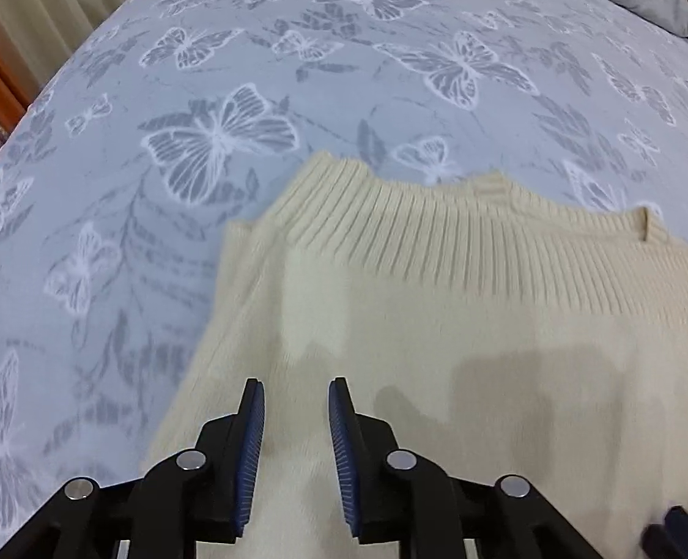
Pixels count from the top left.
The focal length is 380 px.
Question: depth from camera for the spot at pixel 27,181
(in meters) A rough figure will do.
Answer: 0.27 meters.

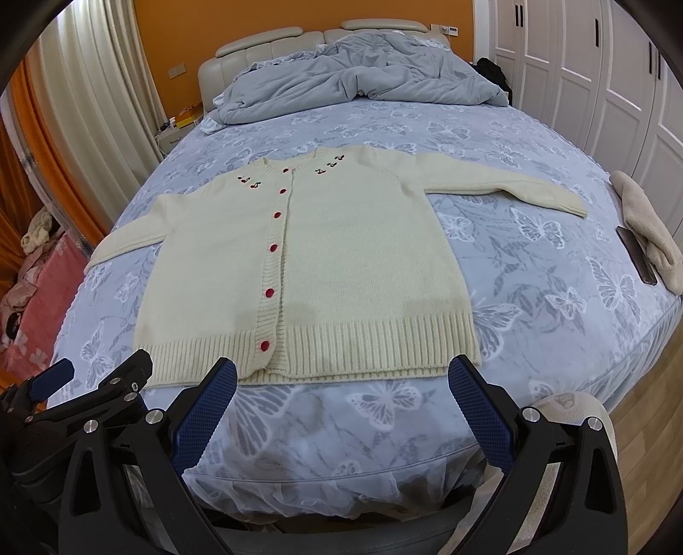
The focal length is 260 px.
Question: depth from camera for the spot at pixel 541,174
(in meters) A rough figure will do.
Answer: 0.48 meters.

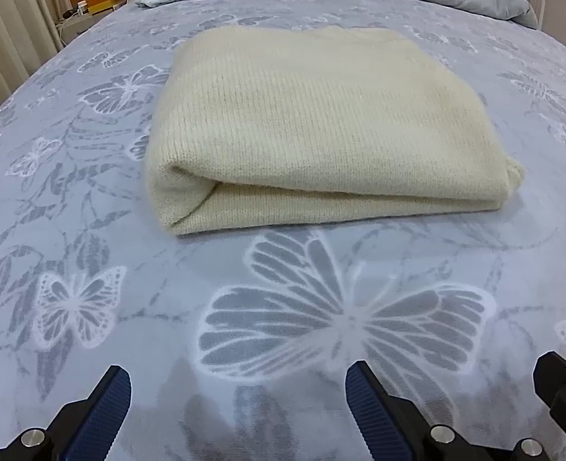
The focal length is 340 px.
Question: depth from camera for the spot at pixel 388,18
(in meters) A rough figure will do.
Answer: 0.59 meters.

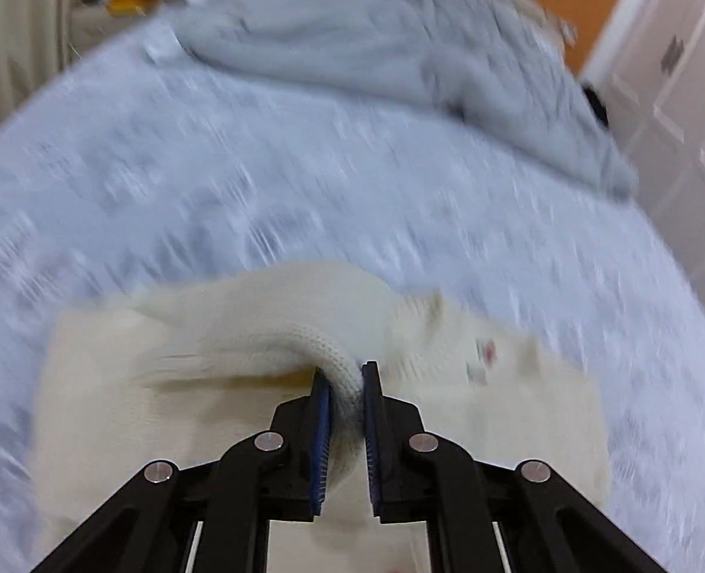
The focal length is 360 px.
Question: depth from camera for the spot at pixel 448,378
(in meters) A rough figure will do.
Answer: 0.32 meters.

